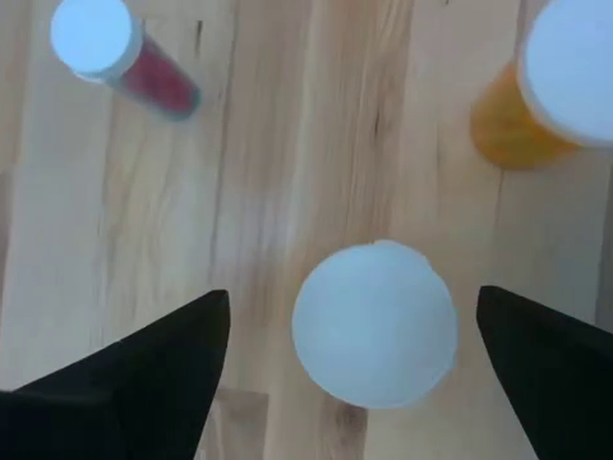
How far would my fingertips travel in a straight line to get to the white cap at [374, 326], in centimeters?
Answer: approx. 0.9 centimeters
